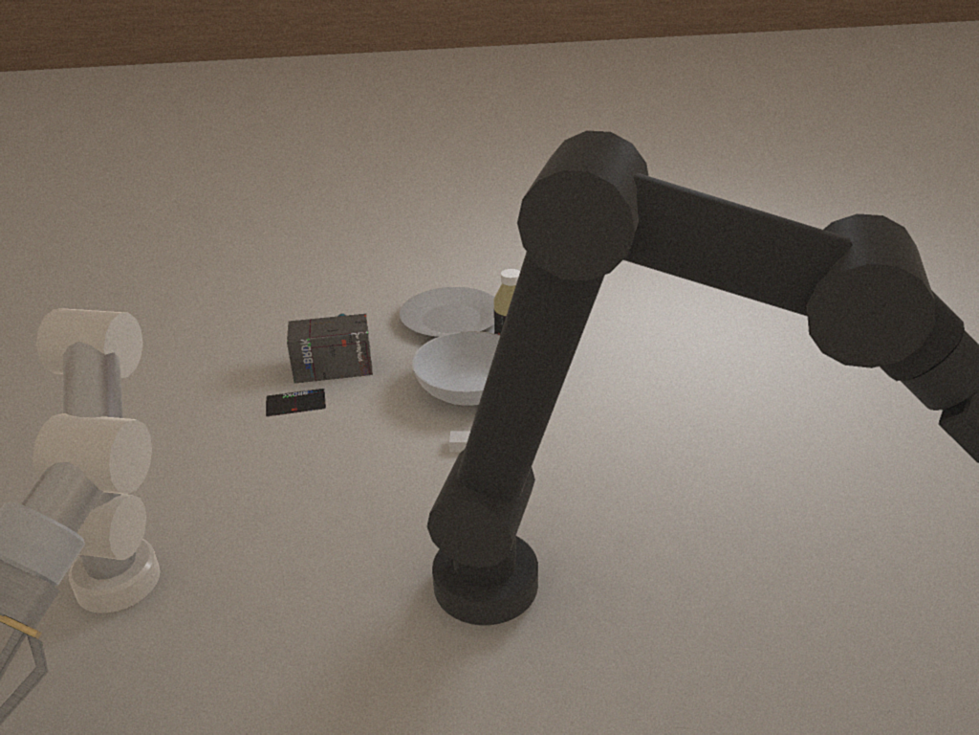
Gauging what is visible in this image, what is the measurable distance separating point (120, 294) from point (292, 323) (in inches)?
18.22

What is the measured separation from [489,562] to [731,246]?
15.59 inches

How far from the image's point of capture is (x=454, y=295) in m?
1.476

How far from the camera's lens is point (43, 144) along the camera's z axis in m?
2.305

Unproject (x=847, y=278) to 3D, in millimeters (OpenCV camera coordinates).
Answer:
(260, -65, 609)

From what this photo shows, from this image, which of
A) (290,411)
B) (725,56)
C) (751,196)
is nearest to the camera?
(290,411)

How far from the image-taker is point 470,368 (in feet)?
4.217

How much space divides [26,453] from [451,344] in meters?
0.612

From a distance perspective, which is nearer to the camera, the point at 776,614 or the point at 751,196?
the point at 776,614

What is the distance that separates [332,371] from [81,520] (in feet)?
1.848

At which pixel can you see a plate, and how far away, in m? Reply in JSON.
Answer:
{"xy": [448, 311], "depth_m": 1.444}

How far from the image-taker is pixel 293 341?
123.4cm

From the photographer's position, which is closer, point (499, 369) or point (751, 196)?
point (499, 369)

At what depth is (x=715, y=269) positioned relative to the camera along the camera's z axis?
63.4cm

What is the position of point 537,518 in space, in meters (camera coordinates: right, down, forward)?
(0.058, 0.182, 1.012)

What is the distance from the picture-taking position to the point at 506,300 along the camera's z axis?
1.250 m

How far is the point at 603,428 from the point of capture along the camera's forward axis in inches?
45.68

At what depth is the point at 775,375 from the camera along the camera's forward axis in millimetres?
1260

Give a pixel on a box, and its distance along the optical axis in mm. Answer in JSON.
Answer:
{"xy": [329, 348], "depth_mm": 1250}
